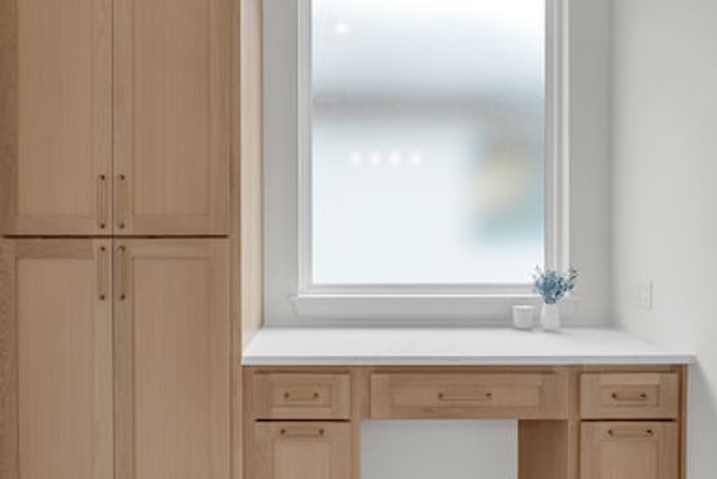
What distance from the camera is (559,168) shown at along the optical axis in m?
3.21

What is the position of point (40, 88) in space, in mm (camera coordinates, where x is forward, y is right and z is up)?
(2404, -1009, 478)

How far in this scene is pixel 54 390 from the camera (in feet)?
7.94

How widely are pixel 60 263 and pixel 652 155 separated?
81.7 inches

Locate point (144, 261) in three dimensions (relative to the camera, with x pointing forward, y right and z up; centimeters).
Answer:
(243, -68, -7)

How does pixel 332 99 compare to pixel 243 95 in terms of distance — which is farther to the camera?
pixel 332 99

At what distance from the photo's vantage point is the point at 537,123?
3.23m

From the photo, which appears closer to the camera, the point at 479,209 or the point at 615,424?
the point at 615,424

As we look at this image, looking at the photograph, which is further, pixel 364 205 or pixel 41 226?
pixel 364 205

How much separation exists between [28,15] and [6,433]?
1328 mm

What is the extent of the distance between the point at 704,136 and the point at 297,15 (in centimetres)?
162

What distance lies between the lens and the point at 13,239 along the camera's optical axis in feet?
7.95

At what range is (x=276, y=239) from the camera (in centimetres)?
313

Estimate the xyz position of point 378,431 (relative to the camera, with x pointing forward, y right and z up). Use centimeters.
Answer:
(315, 8, -79)

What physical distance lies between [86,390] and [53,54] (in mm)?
1069

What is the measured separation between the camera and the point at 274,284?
313 cm

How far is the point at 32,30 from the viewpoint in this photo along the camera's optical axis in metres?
2.40

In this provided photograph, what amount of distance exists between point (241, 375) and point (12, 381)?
728 millimetres

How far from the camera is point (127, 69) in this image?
2.40 meters

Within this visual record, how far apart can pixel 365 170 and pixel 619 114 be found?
1.04m

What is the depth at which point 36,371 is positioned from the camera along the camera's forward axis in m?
2.42
